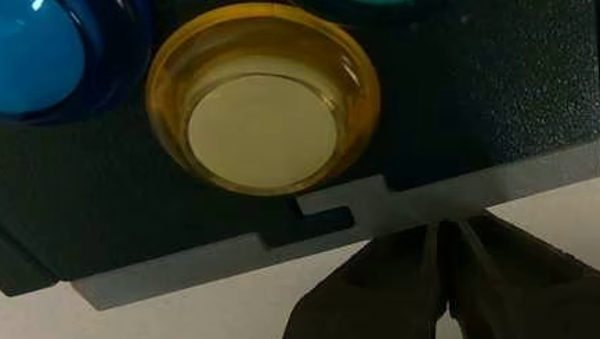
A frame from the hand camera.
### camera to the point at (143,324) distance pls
That's 28.8 cm.

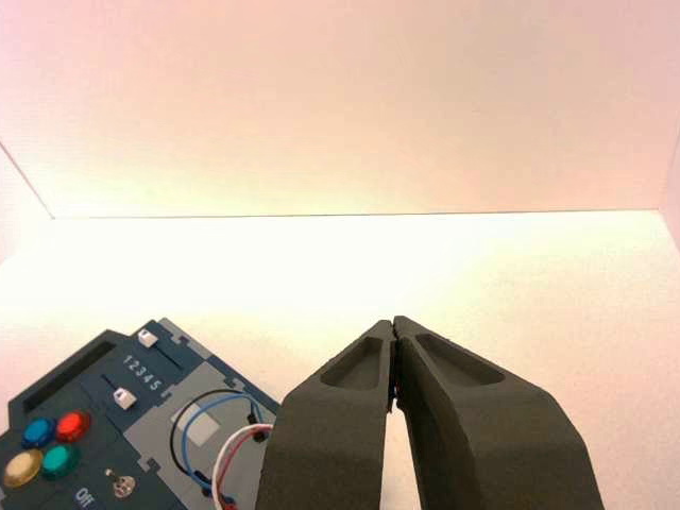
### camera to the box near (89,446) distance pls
That's 42.9 cm.

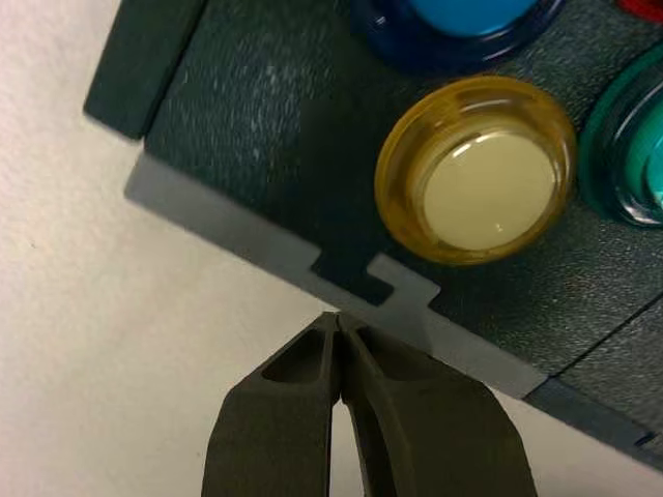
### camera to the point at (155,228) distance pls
That's 18.1 cm.

